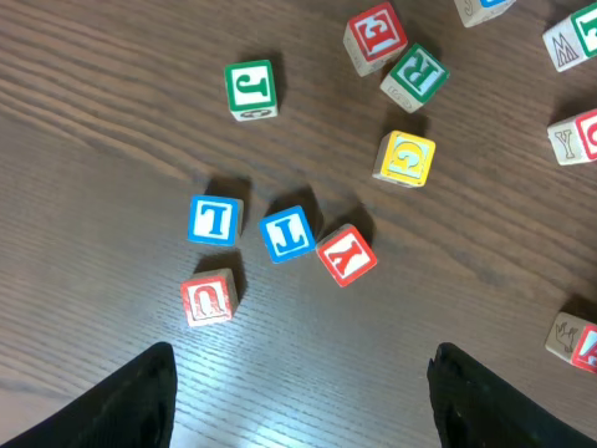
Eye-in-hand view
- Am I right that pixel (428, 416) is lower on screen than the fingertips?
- yes
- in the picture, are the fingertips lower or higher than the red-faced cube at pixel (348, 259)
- lower
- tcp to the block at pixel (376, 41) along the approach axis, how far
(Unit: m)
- 0.210 m
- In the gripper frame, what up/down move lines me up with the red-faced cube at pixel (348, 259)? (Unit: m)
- down 0.065 m
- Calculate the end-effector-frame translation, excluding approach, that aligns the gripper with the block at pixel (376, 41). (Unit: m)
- right 0.048 m, up 0.064 m
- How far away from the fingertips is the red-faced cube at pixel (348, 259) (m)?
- 0.172 m
